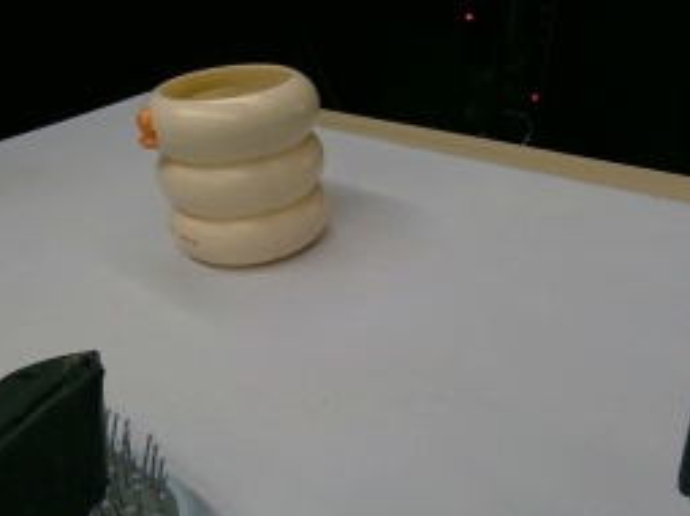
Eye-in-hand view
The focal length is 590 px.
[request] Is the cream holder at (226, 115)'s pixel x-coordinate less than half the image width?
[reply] Yes.
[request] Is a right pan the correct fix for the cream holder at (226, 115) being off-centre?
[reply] No.
